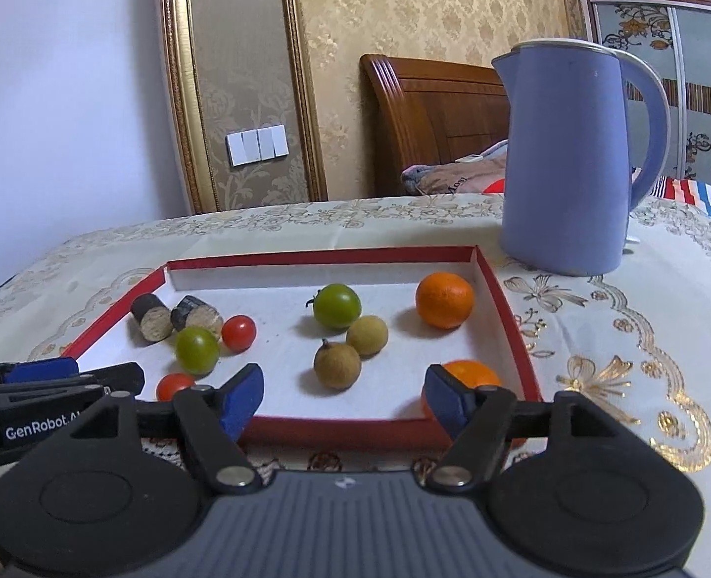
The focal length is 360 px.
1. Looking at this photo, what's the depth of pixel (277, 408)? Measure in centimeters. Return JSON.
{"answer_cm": 21.5}
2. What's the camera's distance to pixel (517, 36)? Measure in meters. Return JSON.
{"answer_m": 1.549}
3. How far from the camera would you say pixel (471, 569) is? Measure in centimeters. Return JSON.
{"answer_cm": 3.7}
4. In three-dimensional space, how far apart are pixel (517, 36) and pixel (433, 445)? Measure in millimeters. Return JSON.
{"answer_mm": 2194}
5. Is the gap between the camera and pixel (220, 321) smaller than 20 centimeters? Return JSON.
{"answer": false}
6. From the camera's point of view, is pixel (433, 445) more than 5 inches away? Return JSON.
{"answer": true}
